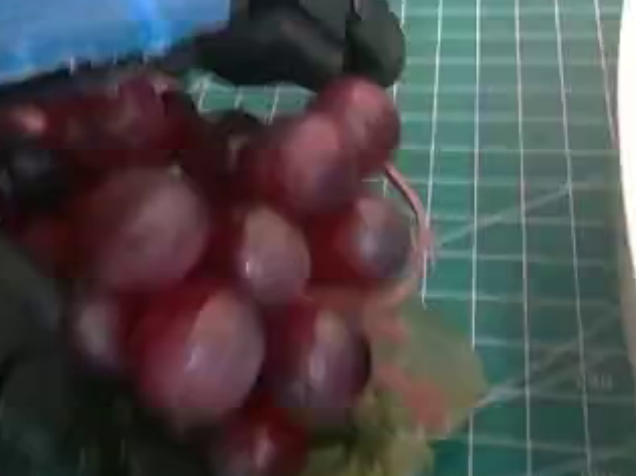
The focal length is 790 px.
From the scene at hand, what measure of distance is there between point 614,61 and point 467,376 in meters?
0.099

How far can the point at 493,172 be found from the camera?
0.181 meters

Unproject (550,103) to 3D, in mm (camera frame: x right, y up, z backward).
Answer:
(55, 32, -193)

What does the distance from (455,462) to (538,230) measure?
5.5 centimetres

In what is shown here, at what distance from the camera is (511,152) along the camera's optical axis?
18.5 cm

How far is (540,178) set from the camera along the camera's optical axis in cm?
17.9

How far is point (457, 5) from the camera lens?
0.719 ft

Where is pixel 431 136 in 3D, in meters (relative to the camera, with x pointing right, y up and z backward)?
(0.026, 0.024, -0.190)

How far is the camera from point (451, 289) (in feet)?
0.534

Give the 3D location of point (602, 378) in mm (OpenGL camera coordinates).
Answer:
(51, -25, -149)

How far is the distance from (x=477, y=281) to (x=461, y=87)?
58 millimetres

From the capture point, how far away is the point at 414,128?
19.1 centimetres

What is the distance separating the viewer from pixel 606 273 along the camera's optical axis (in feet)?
0.534

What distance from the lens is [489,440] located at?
0.142 metres

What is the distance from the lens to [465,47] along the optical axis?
0.208 m
